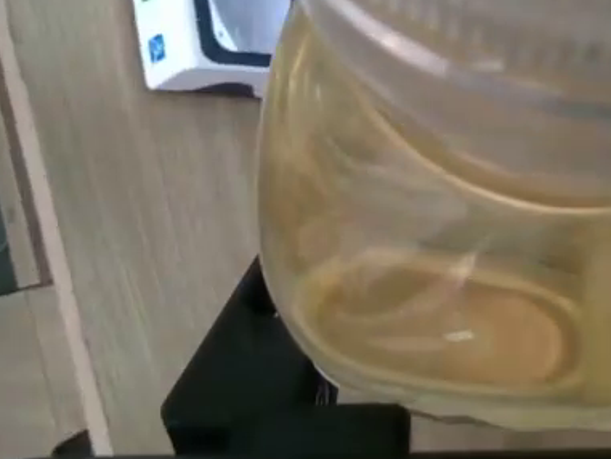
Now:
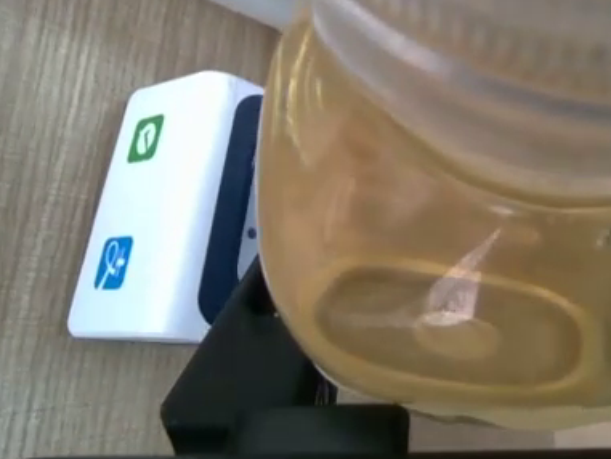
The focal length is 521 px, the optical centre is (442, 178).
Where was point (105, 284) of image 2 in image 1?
[143, 57]
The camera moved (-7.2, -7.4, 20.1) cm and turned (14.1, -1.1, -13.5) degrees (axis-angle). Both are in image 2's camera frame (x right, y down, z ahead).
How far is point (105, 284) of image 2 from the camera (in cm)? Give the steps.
Match in image 1: (143, 57)
Lens distortion: too large to triangulate
Estimated depth: about 16.7 cm
